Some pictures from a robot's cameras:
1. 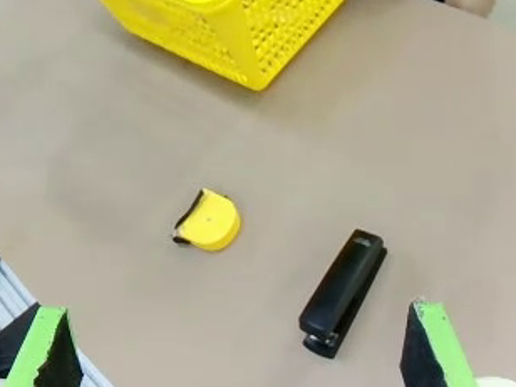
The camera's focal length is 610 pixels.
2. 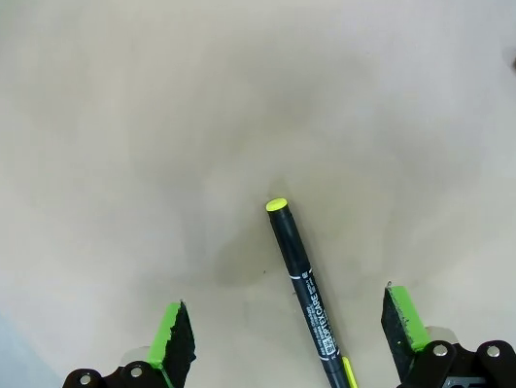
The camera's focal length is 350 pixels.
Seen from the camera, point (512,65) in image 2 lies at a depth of 4.5 in.
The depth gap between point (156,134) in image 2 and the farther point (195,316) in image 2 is 1.1 in.
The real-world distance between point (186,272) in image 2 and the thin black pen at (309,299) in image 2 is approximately 2.4 in.
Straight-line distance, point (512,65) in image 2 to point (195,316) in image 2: 7.6 in.
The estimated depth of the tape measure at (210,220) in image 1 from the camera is 24.8 in.
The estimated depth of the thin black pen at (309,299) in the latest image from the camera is 5.9 in.
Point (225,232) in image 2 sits 6.1 in from the camera.
